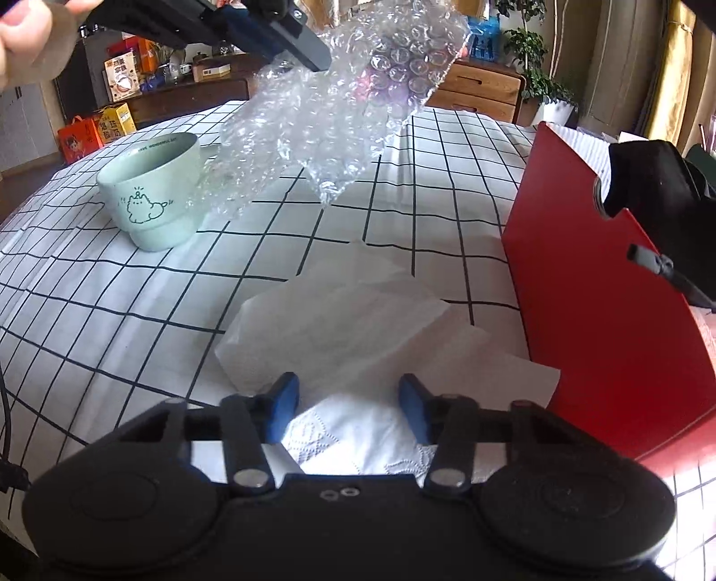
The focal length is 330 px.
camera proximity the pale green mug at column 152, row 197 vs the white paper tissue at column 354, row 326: white paper tissue
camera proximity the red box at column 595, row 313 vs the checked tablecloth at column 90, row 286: red box
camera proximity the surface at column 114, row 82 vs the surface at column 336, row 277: surface at column 336, row 277
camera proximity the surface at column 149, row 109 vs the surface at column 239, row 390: surface at column 239, row 390
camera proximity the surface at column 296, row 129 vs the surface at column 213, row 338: surface at column 296, row 129
